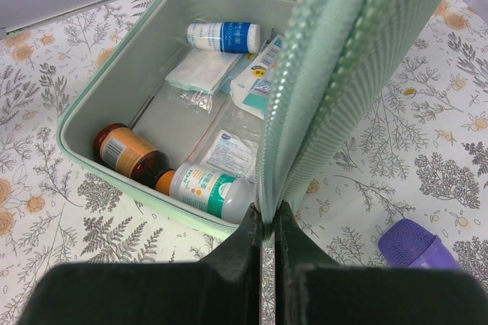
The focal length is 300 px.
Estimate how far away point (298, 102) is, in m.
0.093
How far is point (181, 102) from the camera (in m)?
0.364
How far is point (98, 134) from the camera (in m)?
0.310
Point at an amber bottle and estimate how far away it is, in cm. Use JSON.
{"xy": [126, 151], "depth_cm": 29.5}
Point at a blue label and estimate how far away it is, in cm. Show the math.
Location: (222, 35)
Opposite edges: (235, 22), (235, 52)
Apparent size = 52 - 22 = 30 px
True size ≈ 3.3 cm
Distance from the camera = focal length × true size / apparent size = 300 × 3.3 / 30 = 33.0 cm
